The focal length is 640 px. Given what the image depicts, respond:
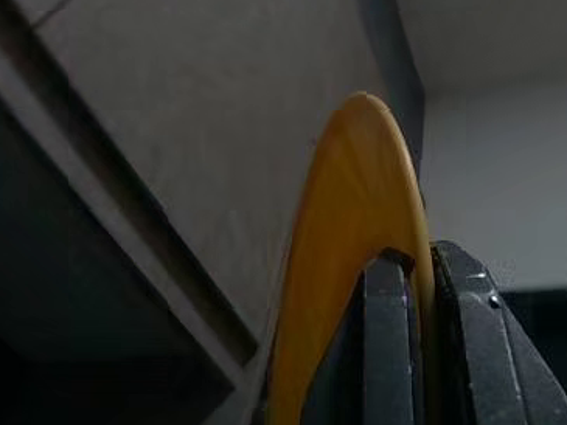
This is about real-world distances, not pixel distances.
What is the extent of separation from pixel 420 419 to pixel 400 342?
0.011 meters

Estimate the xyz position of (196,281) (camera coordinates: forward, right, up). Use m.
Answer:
(0.745, -0.096, -0.077)

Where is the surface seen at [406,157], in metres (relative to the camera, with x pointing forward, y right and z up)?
(0.112, 0.022, 0.010)

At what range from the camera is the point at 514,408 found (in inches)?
2.66

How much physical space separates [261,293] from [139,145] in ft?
0.972

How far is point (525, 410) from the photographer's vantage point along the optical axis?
6.8 centimetres

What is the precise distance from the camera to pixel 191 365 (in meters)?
0.794

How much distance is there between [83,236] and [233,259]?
0.220 meters

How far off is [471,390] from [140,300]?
0.669 meters

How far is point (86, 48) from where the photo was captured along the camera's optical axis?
0.598 m

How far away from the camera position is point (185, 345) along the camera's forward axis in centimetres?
75.5

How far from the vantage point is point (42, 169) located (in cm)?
58.0

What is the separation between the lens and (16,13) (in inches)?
20.91

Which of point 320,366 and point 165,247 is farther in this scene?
point 165,247

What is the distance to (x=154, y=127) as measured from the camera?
2.261 feet

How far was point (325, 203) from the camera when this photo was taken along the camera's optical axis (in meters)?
0.193

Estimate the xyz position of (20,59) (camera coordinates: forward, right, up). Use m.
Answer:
(0.538, -0.211, 0.125)

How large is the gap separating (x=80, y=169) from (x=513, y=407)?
22.47 inches

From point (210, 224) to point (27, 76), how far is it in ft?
0.952
